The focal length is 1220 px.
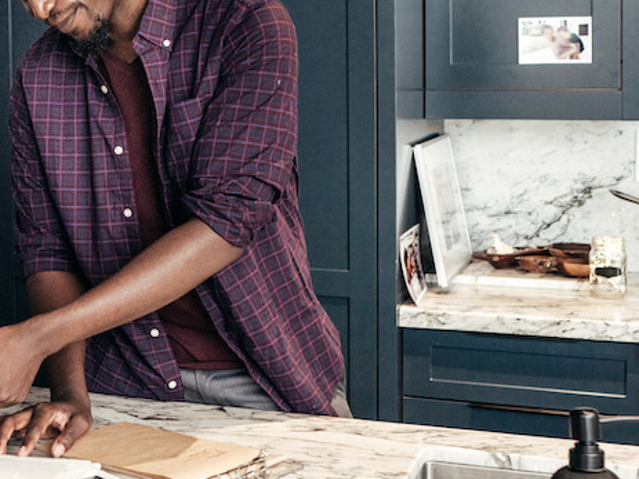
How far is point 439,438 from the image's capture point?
1.70 metres

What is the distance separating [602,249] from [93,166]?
4.47ft

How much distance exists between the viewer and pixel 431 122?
10.6ft

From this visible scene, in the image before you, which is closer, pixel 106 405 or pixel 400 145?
pixel 106 405

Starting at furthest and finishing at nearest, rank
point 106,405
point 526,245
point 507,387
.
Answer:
point 526,245, point 507,387, point 106,405

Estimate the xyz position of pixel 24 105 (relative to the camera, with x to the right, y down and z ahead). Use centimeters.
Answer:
(-53, -24, 215)

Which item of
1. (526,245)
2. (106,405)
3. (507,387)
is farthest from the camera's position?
(526,245)

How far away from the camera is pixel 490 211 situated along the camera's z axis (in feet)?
11.0

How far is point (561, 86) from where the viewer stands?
2.96 meters

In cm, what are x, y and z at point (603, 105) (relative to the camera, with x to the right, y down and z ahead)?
(65, -31, 295)

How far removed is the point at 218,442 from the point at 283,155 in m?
0.53

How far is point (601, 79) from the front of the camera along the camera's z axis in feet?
9.67

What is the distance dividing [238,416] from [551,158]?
172 centimetres

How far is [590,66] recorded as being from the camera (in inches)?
116

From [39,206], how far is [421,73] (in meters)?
1.17

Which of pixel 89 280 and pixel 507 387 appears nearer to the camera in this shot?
pixel 89 280

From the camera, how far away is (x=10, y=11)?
2879mm

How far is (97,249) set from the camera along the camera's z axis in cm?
211

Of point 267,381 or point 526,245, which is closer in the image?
point 267,381

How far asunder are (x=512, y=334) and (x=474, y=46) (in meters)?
0.71

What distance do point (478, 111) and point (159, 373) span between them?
4.02 ft

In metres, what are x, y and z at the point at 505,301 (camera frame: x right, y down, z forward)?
(0.42, 0.14, 2.90)

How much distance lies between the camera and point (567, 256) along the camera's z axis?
3.13 m
